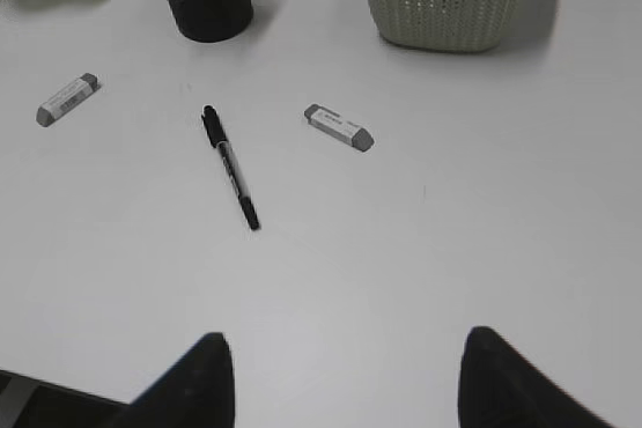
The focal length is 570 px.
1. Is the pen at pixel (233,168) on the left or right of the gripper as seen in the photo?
left
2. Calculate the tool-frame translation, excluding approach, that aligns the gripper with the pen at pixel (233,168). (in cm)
left by 8.6 centimetres, down by 5.1 centimetres
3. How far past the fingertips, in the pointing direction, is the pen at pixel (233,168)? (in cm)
34.6 centimetres
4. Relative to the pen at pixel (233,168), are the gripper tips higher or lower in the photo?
lower
